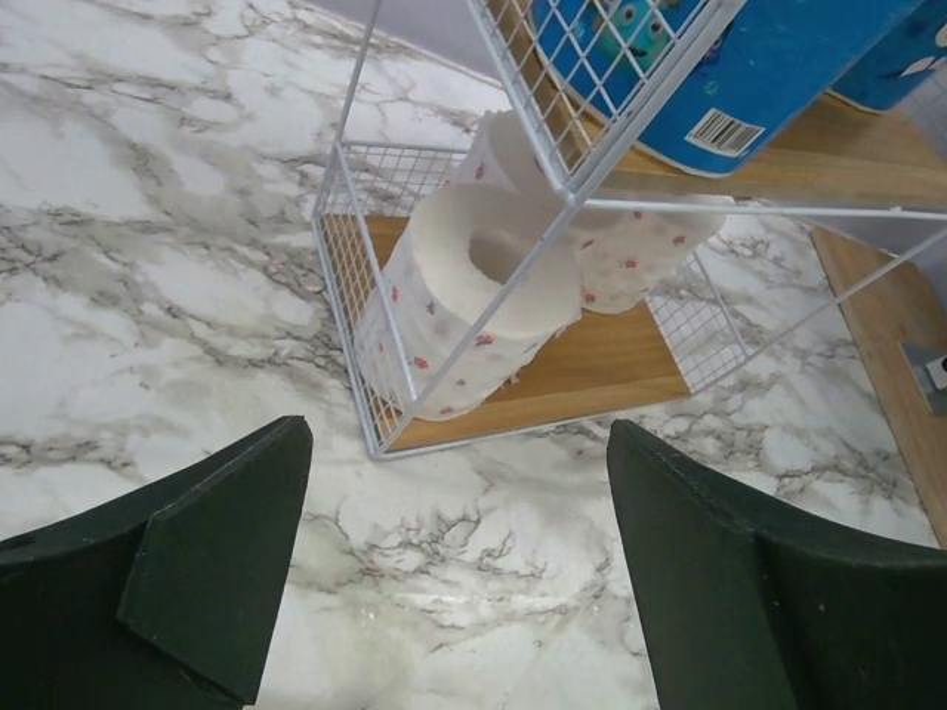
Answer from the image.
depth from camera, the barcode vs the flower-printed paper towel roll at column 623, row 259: closer
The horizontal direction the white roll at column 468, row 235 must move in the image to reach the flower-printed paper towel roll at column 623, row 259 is right.
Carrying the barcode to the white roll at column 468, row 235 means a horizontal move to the left in the frame.
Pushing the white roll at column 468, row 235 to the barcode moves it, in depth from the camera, closer
